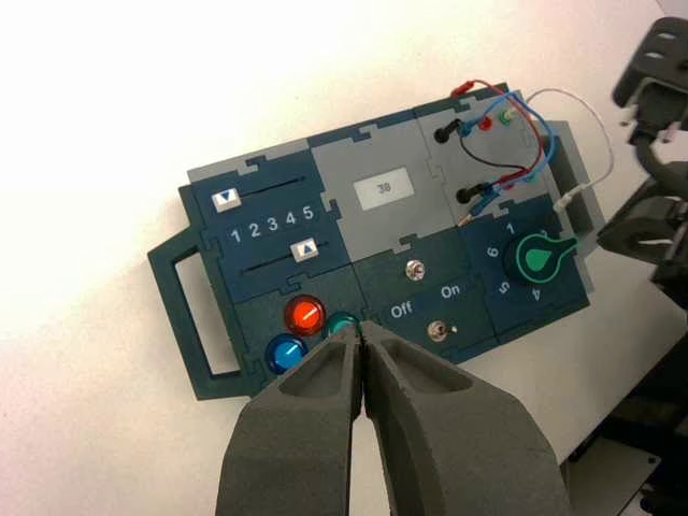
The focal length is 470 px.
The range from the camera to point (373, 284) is 15.0 inches.
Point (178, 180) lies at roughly 17.2 inches from the camera.
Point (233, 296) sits 13.9 inches from the camera.
